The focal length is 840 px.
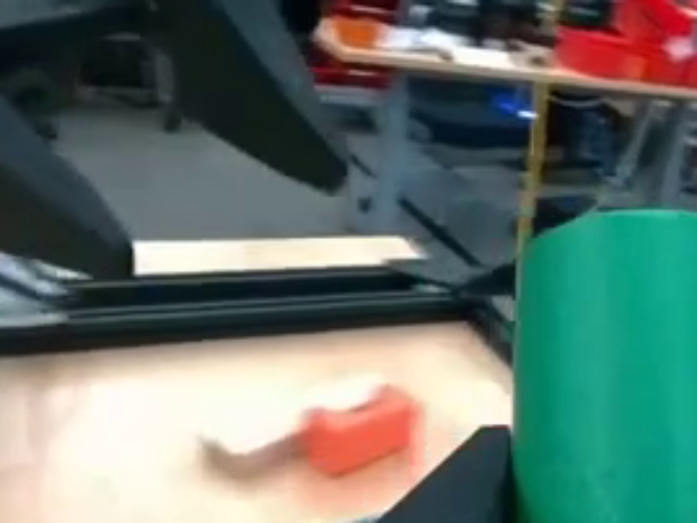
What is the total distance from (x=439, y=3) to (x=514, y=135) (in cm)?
87.4

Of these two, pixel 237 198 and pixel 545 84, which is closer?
pixel 545 84

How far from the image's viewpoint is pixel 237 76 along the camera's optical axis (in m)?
0.203

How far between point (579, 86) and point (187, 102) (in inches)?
98.53

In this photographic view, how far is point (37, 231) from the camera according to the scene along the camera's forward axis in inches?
6.44

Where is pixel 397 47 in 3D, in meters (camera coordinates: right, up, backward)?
(0.154, 0.620, -2.501)

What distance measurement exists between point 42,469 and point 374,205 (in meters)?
2.726

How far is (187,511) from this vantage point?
16.86 inches

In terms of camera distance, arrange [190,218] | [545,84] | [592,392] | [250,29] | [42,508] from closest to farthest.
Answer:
[592,392] < [250,29] < [42,508] < [545,84] < [190,218]

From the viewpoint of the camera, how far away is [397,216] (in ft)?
10.278

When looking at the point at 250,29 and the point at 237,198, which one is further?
the point at 237,198

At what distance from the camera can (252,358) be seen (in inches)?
22.51

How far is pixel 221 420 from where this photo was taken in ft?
1.645

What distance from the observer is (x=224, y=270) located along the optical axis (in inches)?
25.93

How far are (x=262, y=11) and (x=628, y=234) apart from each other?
137mm

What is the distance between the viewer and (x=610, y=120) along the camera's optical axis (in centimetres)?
377.8

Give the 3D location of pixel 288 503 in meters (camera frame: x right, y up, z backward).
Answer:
(-0.029, -0.124, -0.437)

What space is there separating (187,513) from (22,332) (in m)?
0.188

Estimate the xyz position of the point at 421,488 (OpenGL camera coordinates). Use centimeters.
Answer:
(0.7, -2.3, -8.3)

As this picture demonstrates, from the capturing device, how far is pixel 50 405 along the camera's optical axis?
507 mm

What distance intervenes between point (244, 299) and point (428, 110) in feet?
8.404

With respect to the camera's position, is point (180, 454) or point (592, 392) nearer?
point (592, 392)

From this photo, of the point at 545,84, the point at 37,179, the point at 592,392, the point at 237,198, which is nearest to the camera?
the point at 592,392
